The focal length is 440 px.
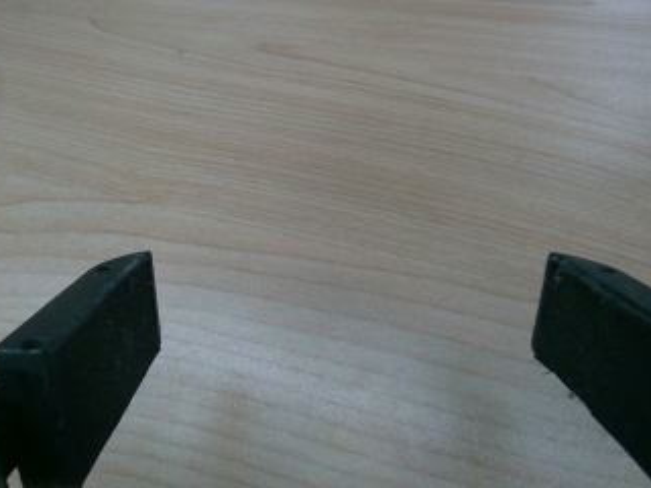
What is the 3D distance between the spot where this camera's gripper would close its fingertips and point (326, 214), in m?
0.04

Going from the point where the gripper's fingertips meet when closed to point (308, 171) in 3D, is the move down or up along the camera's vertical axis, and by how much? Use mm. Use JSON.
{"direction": "up", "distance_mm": 35}

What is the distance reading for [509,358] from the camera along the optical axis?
12.5 centimetres

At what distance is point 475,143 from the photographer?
0.538 ft

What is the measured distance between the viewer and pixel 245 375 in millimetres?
125

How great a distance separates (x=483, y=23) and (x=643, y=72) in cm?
6.6

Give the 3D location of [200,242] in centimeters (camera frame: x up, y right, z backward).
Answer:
(0.0, -4.2, -14.7)

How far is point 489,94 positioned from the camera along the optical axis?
17.6cm

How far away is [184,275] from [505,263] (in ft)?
0.33

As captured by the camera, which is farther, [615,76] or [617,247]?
[615,76]

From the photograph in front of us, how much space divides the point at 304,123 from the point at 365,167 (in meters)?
0.03

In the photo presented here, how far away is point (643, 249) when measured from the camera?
141 mm

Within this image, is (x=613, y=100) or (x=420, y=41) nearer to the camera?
(x=613, y=100)

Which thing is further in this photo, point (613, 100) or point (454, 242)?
point (613, 100)

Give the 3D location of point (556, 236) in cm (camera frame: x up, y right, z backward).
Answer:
(0.2, 7.3, -14.4)

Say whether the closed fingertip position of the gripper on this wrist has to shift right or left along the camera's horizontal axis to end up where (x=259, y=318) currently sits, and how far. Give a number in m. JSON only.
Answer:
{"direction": "left", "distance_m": 0.024}

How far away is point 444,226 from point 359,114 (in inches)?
2.29

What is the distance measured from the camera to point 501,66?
184 millimetres

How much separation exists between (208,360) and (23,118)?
0.456 feet

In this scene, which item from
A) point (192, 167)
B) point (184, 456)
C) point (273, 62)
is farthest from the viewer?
point (273, 62)

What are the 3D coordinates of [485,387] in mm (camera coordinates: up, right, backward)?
(-39, 43, -121)

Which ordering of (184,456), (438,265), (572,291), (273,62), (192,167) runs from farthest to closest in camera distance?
(273,62) > (192,167) > (438,265) > (184,456) > (572,291)

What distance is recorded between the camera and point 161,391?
0.403 feet

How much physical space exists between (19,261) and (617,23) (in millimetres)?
257

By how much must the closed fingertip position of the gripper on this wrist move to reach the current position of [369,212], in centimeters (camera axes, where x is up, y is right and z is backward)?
(1.9, 1.1, -3.8)

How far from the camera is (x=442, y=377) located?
4.84 inches

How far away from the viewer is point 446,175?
15.7 cm
